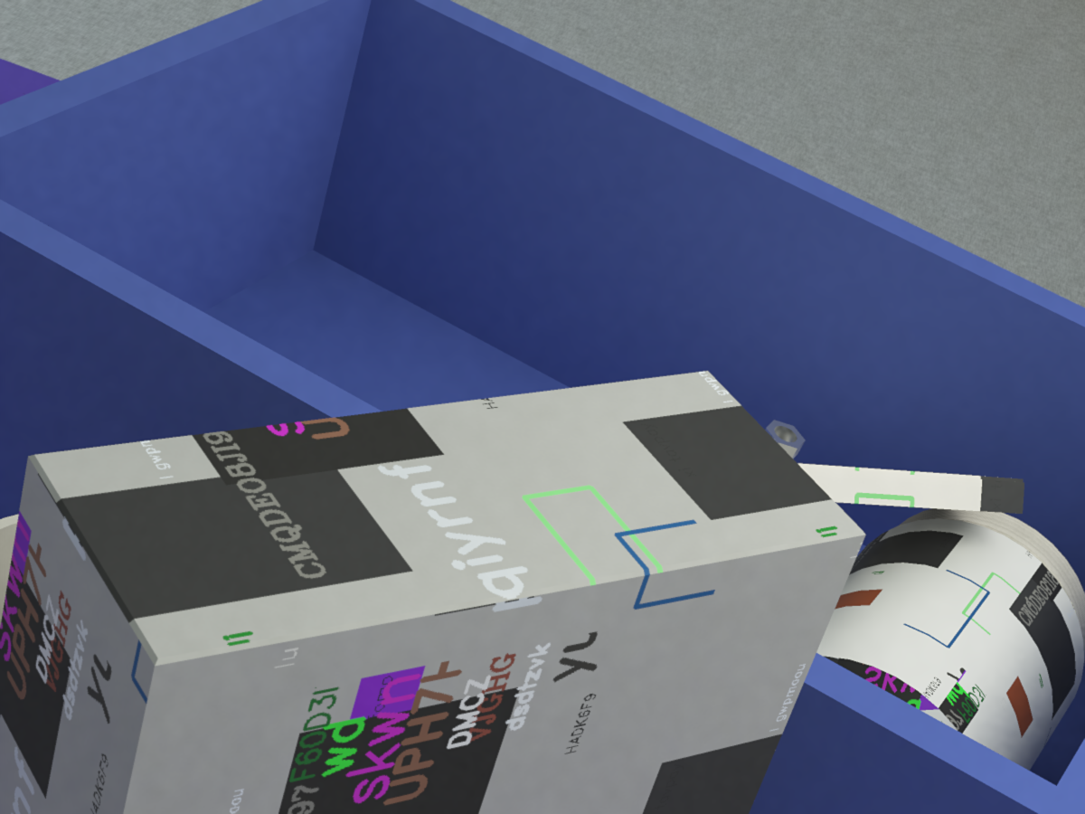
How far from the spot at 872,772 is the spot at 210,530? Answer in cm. 21
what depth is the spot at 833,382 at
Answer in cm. 80
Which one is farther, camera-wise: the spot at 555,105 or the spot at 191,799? spot at 555,105
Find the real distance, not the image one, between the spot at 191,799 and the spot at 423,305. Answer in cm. 49
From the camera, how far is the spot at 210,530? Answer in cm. 41
